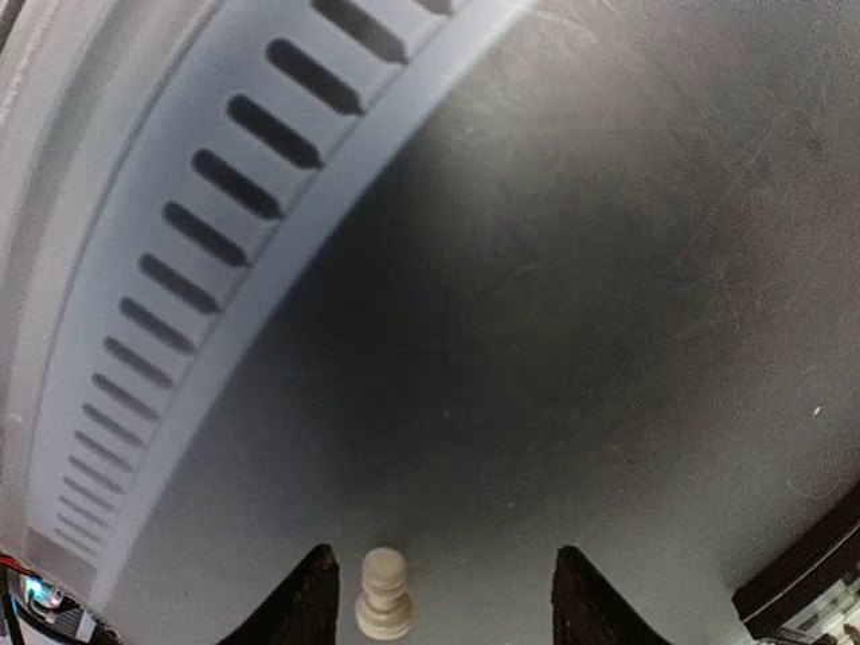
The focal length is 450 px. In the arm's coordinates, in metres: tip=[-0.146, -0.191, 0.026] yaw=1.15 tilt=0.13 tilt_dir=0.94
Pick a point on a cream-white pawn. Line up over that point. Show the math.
Cream-white pawn: pixel (383, 605)
Spot straight below the gripper: (440, 523)
Offset right in the image ≈ -0.016 m
Offset up in the image ≈ -0.023 m
Image right, in the arm's axes = (cos(yaw), sin(yaw)) = (cos(1.15), sin(1.15)) = (0.408, 0.913)
Image up, in the arm's axes = (-sin(yaw), cos(yaw)) = (-0.913, 0.408)
Move = offset right × image right + offset up × image up = -0.016 × (0.408, 0.913) + (-0.023) × (-0.913, 0.408) = (0.014, -0.024) m
Goal = tip + move = (-0.146, -0.191) + (0.014, -0.024) = (-0.132, -0.215) m
Length of the move = √(0.014² + (-0.024)²) = 0.028 m
Already lined up (within 0.02 m)? 0.028 ≥ 0.02, so no
